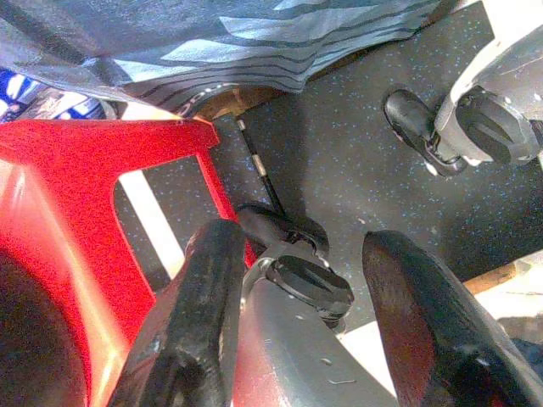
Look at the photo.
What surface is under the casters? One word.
Floor
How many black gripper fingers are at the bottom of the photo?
There are two black gripper fingers at the bottom.
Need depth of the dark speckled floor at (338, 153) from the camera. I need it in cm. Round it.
~66 cm
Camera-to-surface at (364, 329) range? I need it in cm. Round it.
~72 cm
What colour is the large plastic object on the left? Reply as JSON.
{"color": "red"}
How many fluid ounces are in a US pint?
16 fluid ounces
